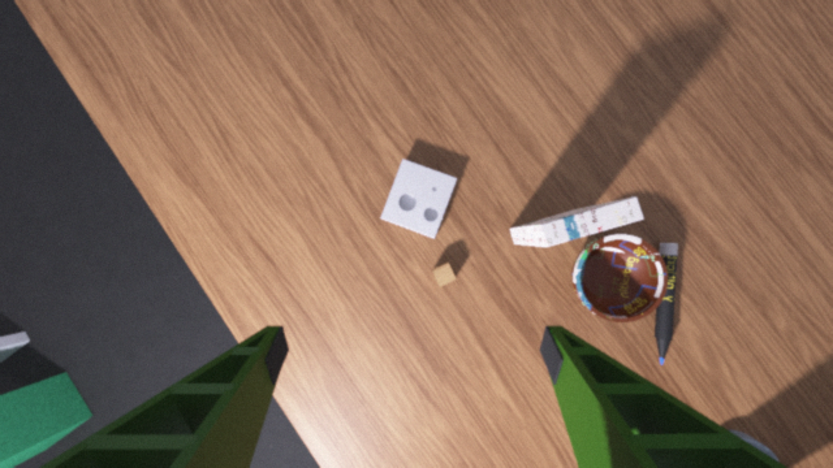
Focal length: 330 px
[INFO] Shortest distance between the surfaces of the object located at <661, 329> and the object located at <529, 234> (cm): 9.4 cm
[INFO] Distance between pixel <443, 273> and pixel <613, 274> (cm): 21.0 cm
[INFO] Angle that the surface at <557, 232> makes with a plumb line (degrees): 90 deg
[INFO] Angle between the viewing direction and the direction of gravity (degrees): 5 deg
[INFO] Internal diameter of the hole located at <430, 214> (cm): 1.8 cm
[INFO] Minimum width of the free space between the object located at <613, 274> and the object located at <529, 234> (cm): 2.0 cm
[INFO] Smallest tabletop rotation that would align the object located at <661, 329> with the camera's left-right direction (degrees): 86 deg
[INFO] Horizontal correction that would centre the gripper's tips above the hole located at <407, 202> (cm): 8.9 cm
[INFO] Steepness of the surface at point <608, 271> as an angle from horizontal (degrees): 0 deg
